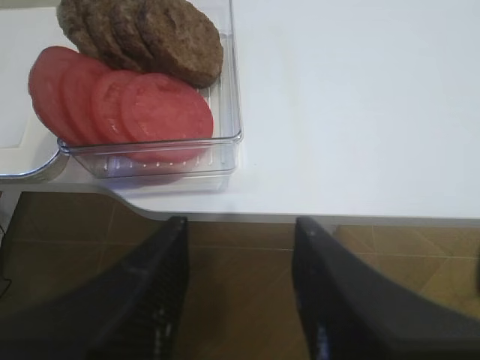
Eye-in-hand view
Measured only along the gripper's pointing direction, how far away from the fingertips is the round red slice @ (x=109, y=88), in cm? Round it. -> Around 19 cm
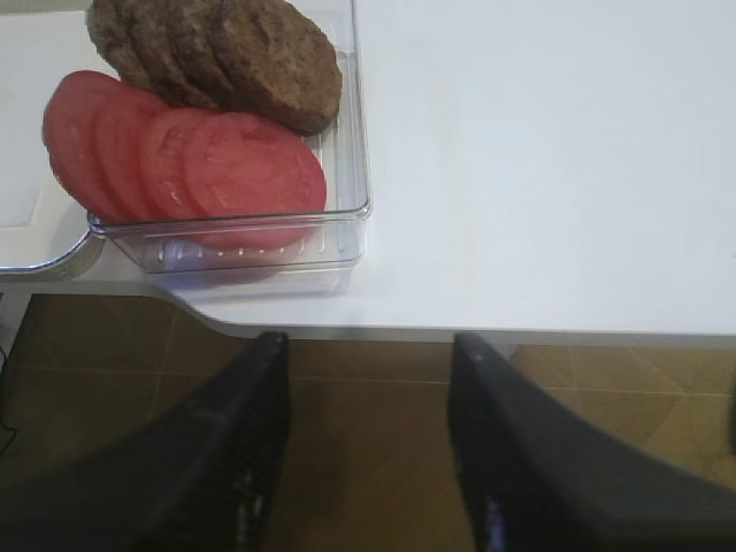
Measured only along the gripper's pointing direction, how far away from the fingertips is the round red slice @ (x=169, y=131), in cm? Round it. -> Around 19 cm
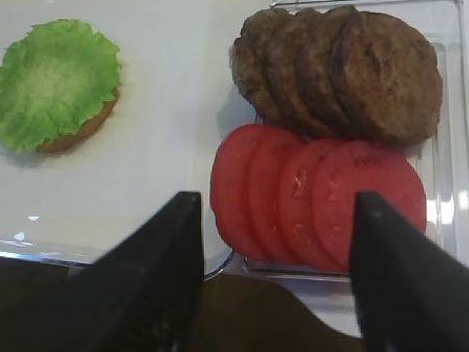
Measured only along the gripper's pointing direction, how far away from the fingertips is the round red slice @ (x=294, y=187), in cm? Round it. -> Around 17 cm
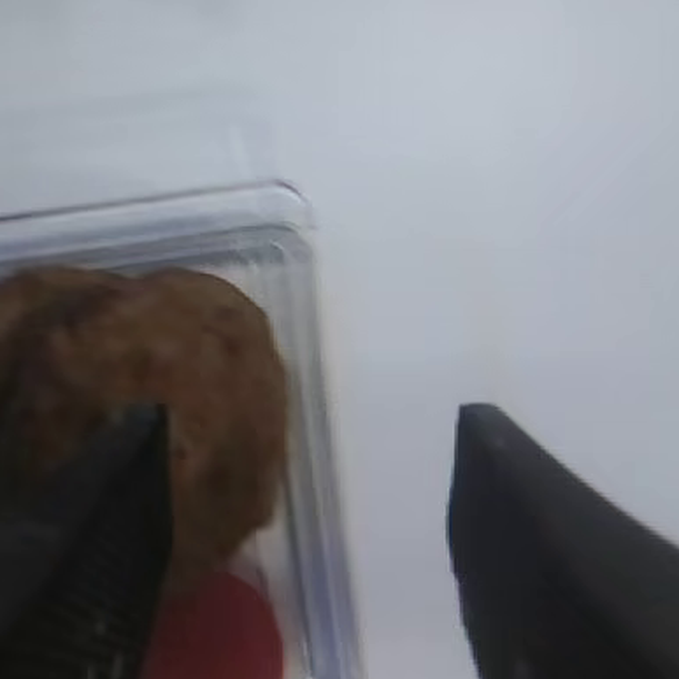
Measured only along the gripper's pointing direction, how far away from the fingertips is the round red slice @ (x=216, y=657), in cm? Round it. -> Around 9 cm
